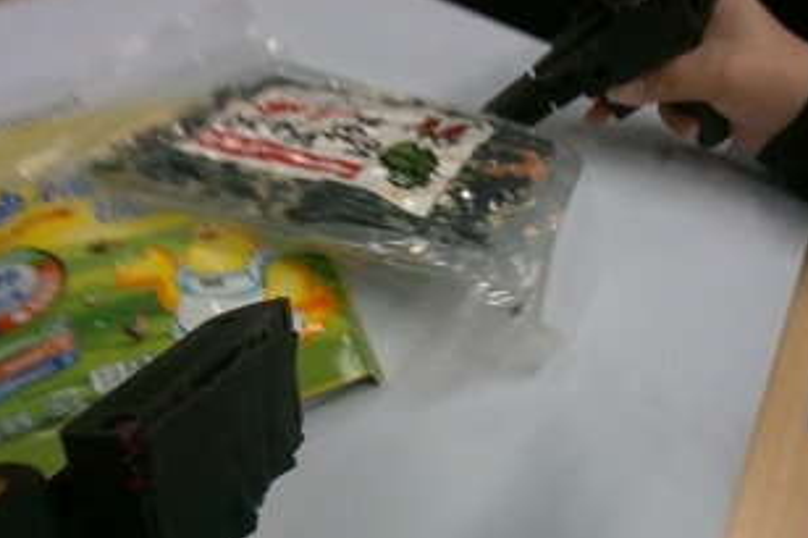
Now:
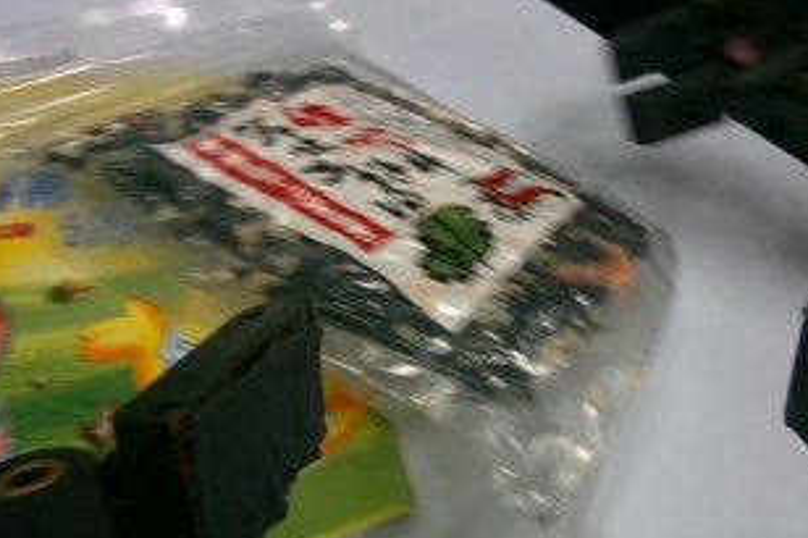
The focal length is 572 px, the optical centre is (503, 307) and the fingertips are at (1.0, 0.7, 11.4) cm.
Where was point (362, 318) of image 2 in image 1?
[359, 215]
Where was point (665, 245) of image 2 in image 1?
[566, 148]
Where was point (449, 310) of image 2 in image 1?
[417, 204]
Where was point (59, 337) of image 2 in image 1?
[101, 274]
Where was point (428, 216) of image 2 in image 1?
[386, 152]
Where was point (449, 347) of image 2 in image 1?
[424, 224]
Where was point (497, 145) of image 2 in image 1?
[421, 105]
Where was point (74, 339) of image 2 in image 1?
[112, 275]
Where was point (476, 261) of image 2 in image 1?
[429, 172]
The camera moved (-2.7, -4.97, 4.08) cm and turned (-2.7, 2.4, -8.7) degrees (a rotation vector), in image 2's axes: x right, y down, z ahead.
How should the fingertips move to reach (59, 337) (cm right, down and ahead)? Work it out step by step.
Match in image 1: (101, 274)
Lens distortion: small
With the camera's turn undone = (101, 274) rotated by (2.7, -2.4, 8.7) degrees = (74, 181)
Shift in y = 181 - 337 = -156 px
Pixels from centre = 181 - 307 = -126 px
Depth = (focal length * move down - pixels from centre * move ahead) / shift = (572 * (-4.97) - (-126) * 4.08) / (-156) = (-2842.84 - (-514.08)) / (-156) = -2328.76 / (-156) = 14.9 cm
Right of the camera = (x - centre x) * depth / focal length = (59 - 503) * 14.9 / 572 = -11.6 cm
Down from the camera = (y - centre y) * depth / focal length = (337 - 307) * 14.9 / 572 = 0.8 cm
From the fingertips = (right, down, depth) - fingertips = (-11.6, 0.8, 14.9) - (1.0, 0.7, 11.4) = (-12.6, 0.1, 3.5) cm
Between the fingers? no
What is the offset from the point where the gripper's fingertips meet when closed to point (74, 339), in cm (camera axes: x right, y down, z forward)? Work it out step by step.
Match in image 1: (112, 275)
Lens distortion: small
With the camera's turn undone = (112, 275) rotated by (2.7, -2.4, 8.7) degrees = (85, 184)
Shift in y = 184 - 339 = -155 px
Pixels from centre = 184 - 307 = -123 px
Depth = (focal length * move down - pixels from centre * move ahead) / shift = (572 * (-4.97) - (-123) * 4.08) / (-155) = (-2842.84 - (-501.84)) / (-155) = -2341 / (-155) = 15.1 cm
Right of the camera ≈ -11.5 cm
Down from the camera ≈ 0.9 cm
From the fingertips = (right, down, depth) - fingertips = (-11.5, 0.9, 15.1) - (1.0, 0.7, 11.4) = (-12.5, 0.2, 3.7) cm
Between the fingers? no
